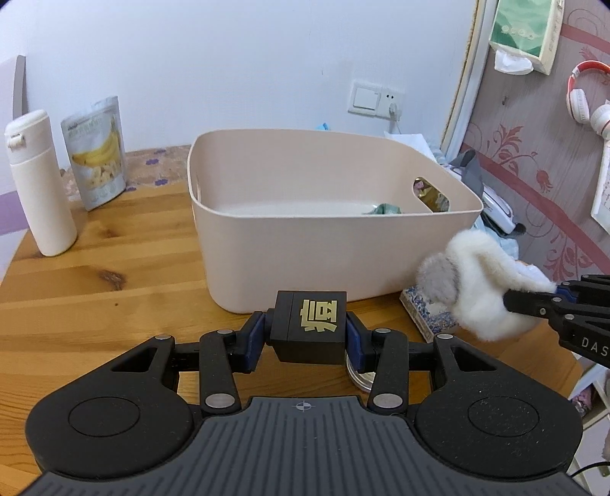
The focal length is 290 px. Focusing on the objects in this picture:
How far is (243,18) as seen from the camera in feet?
1.42

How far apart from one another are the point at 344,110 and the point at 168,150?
1.442ft

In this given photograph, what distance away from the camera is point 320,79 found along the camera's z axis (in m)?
0.58

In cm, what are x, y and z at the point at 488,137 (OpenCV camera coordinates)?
(56.8, -34.5, 69.2)

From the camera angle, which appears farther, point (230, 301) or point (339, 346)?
point (230, 301)

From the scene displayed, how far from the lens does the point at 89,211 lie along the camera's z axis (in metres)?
0.34

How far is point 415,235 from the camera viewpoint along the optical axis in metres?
0.23

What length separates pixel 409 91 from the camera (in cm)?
67.8

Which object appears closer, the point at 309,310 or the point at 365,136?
the point at 309,310

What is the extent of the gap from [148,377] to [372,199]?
0.42 metres

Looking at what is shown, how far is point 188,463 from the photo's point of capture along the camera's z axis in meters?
0.04

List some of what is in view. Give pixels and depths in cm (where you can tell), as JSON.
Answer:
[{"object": "beige plastic bin", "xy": [328, 214]}, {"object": "banana chip pouch", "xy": [97, 157], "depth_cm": 32.5}, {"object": "white flask", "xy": [40, 183]}, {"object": "small black box", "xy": [311, 326], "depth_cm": 13.0}, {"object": "wooden table", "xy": [114, 290], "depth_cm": 25.1}, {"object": "blue-and-white patterned packet", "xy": [429, 311], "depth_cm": 26.6}]

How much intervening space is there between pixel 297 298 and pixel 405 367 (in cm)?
7.6

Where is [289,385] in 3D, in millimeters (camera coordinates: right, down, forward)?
(-12, 109, 213)

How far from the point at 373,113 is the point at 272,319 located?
0.71m

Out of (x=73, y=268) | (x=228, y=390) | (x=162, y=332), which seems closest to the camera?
(x=228, y=390)

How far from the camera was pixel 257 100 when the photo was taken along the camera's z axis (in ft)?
1.88

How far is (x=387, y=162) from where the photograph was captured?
0.40 metres
